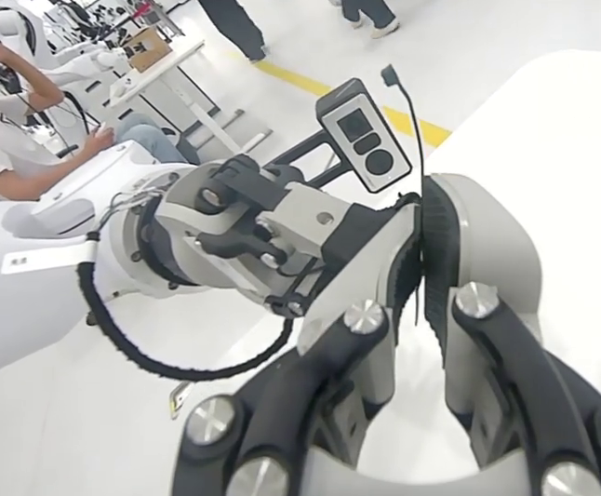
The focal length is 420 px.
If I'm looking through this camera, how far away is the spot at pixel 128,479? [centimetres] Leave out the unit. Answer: 162.9
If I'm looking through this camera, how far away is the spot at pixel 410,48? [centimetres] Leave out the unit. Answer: 233.5
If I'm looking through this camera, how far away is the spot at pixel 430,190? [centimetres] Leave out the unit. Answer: 11.3
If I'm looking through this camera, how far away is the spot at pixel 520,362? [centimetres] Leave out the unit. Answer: 6.9
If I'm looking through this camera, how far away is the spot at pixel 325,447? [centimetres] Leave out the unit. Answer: 7.7
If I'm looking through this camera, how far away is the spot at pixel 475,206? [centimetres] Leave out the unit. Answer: 9.7
